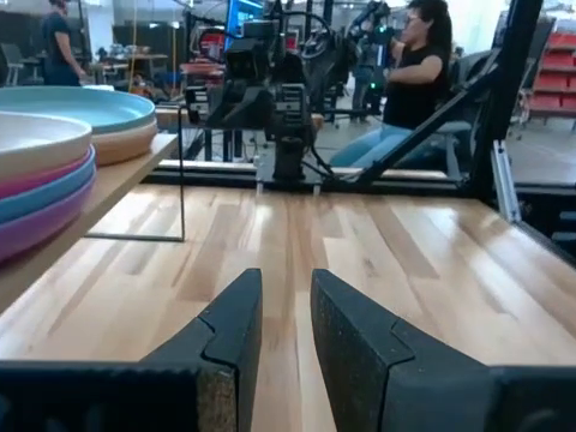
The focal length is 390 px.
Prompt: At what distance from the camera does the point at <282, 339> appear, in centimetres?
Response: 36.0

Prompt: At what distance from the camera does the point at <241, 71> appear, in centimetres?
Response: 54.7

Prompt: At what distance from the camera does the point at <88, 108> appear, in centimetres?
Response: 42.7

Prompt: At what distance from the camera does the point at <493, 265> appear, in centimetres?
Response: 52.1

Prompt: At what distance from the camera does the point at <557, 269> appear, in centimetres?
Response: 52.1

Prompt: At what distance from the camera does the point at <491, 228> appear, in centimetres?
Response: 63.8

